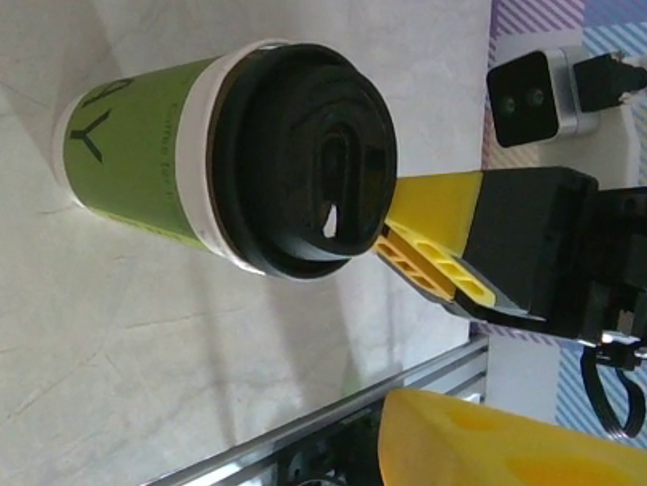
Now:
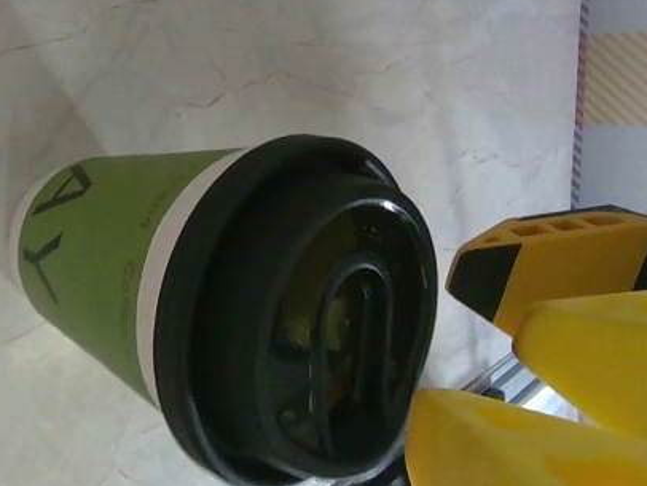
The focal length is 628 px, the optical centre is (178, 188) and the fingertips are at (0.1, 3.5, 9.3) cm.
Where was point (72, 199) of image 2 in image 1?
[117, 91]
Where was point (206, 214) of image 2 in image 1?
[245, 68]
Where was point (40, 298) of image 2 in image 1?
[81, 166]
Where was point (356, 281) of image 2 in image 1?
[339, 132]
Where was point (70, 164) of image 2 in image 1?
[107, 83]
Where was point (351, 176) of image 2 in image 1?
[334, 66]
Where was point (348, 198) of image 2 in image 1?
[333, 77]
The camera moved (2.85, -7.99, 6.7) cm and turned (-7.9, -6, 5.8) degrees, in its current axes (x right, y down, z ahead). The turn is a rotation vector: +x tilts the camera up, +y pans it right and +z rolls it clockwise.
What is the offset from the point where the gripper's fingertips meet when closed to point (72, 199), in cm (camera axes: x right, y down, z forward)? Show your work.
In image 1: (117, 91)
Lens distortion: small
Without the rotation = (117, 91) rotated by (7.9, 6, -5.8) degrees = (168, 4)
Disparity in y = 4 - 199 = -195 px
Pixels from centre = 4 - 188 = -184 px
Depth = (focal length * move down - pixels from centre * move ahead) / disparity = (628 * (-7.99) - (-184) * 6.7) / (-195) = (-5017.72 - (-1232.8)) / (-195) = -3784.92 / (-195) = 19.4 cm
Right of the camera = (x - centre x) * depth / focal length = (72 - 178) * 19.4 / 628 = -3.3 cm
Down from the camera = (y - centre y) * depth / focal length = (199 - 188) * 19.4 / 628 = 0.3 cm
From the fingertips = (right, down, depth) - fingertips = (-3.3, 0.3, 19.4) - (0.1, 3.5, 9.3) = (-3.4, -3.2, 10.1) cm
Would the fingertips close on that exact spot? no
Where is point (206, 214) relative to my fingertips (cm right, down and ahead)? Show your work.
In image 1: (245, 68)
Lens distortion: small
Without the rotation = (245, 68) rotated by (7.9, 6, -5.8) degrees = (299, -38)
Disparity in y = -38 - 214 = -252 px
Pixels from centre = -38 - 188 = -226 px
Depth = (focal length * move down - pixels from centre * move ahead) / disparity = (628 * (-7.99) - (-226) * 6.7) / (-252) = (-5017.72 - (-1514.2)) / (-252) = -3503.52 / (-252) = 13.9 cm
Right of the camera = (x - centre x) * depth / focal length = (206 - 178) * 13.9 / 628 = 0.6 cm
Down from the camera = (y - centre y) * depth / focal length = (214 - 188) * 13.9 / 628 = 0.6 cm
From the fingertips = (right, down, depth) - fingertips = (0.6, 0.6, 13.9) - (0.1, 3.5, 9.3) = (0.5, -2.9, 4.6) cm
Would the fingertips close on that exact spot? no
